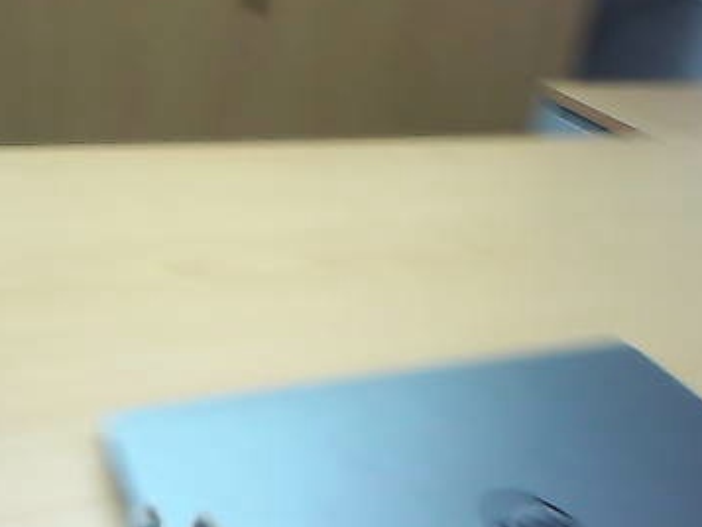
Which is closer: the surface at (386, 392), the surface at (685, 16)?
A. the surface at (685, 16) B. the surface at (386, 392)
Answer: B
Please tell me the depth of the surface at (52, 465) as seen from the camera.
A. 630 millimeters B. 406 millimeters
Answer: B
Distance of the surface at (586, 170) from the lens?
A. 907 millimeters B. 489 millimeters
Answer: A
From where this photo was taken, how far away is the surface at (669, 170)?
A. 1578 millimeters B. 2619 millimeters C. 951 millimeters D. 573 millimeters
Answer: C
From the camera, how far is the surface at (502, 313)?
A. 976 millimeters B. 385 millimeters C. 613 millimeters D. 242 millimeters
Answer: C
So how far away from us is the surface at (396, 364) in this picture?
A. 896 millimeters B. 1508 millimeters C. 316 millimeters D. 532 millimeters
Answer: D
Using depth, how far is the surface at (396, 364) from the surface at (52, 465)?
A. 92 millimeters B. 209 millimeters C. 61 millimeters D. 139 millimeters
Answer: B
